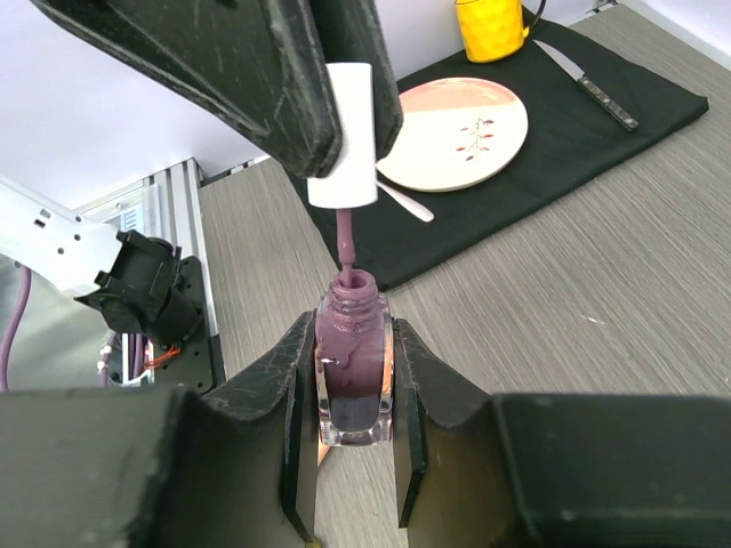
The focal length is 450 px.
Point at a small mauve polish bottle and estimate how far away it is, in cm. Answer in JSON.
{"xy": [354, 330], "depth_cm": 11.4}
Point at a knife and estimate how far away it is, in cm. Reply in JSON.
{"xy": [575, 71], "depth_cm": 59.0}
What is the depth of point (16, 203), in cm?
36.0
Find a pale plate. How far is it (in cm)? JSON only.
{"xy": [465, 125], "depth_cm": 58.9}
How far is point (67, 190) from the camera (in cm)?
69.6
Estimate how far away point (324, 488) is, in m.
0.407
